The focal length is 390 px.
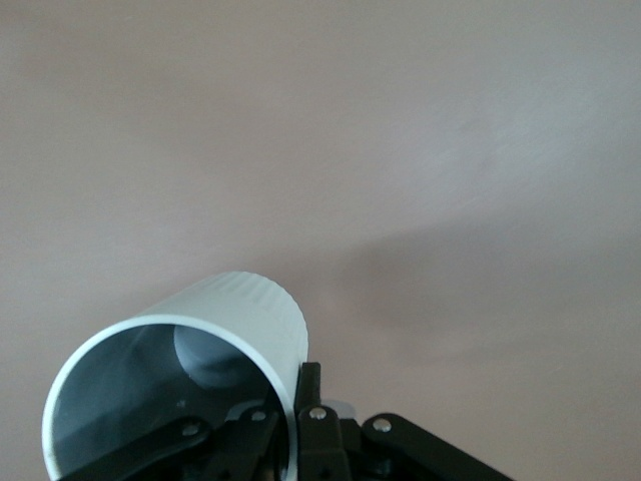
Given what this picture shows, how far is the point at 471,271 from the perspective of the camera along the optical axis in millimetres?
307

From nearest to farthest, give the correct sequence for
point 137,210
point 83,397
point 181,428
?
point 181,428 → point 83,397 → point 137,210

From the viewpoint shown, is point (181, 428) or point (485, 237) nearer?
point (181, 428)

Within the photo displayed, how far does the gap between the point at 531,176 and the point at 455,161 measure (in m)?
0.058

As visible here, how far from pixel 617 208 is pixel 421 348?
182mm

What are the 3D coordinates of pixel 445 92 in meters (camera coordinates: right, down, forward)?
(0.094, -0.116, 0.298)

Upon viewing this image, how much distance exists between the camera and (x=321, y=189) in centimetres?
31.9

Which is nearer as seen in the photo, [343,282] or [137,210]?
[343,282]

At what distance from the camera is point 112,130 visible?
1.116 feet

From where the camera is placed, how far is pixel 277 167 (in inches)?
12.69

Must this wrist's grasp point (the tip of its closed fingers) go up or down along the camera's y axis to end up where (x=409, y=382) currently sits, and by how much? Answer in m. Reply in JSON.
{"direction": "down", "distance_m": 0.057}

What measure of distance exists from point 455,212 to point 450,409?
0.532 feet

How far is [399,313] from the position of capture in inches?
12.55

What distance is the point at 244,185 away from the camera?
32.8 centimetres

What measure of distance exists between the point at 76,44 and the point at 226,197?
19.1 cm

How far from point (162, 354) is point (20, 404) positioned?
0.313 m

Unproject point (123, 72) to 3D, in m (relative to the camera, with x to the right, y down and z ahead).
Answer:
(-0.173, -0.147, 0.334)

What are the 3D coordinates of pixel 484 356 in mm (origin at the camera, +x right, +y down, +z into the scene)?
(130, 92, 312)

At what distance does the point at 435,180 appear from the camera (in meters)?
0.305

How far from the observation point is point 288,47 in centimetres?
31.2

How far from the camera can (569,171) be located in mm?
291

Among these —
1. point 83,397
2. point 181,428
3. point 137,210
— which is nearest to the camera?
point 181,428

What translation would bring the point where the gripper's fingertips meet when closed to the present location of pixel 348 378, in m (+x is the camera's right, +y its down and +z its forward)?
(0.032, 0.056, 0.166)

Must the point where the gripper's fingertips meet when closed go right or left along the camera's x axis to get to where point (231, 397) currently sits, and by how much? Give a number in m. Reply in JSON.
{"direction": "left", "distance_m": 0.037}

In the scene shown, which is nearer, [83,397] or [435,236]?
[83,397]

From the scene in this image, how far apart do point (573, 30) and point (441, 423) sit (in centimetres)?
32.0

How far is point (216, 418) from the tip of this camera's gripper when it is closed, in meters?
0.058
